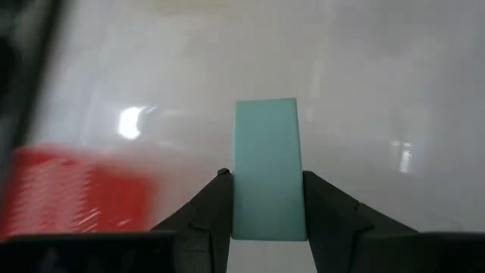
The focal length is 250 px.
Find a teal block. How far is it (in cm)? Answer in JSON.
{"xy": [268, 220], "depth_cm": 8.8}
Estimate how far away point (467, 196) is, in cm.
14.0
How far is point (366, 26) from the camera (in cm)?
17.6
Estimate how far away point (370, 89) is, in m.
0.169
